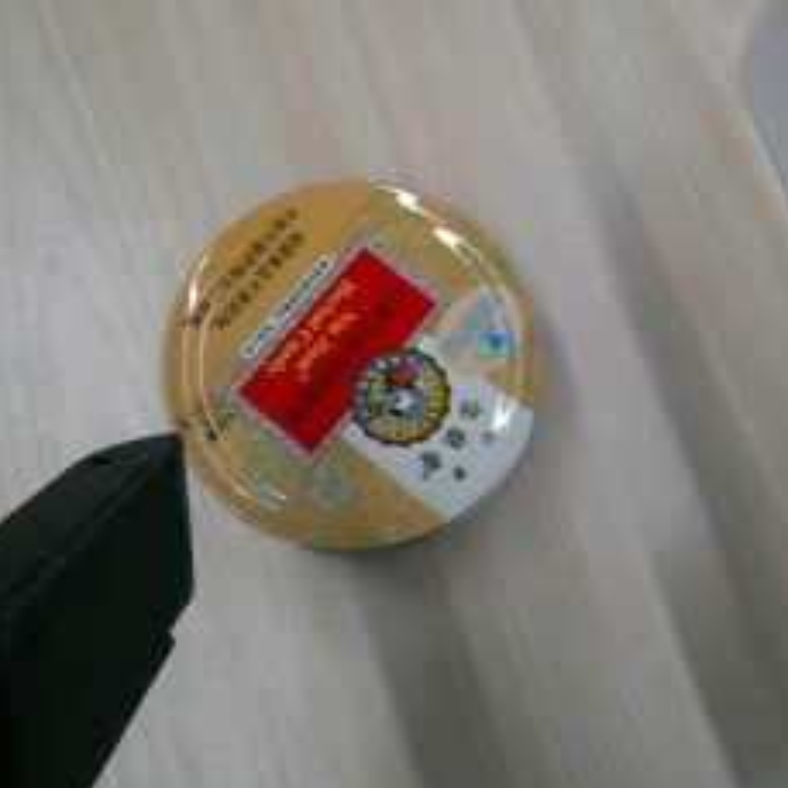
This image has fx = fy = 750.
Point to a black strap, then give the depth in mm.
There isn't a black strap in this view.
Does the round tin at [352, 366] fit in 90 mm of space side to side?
yes
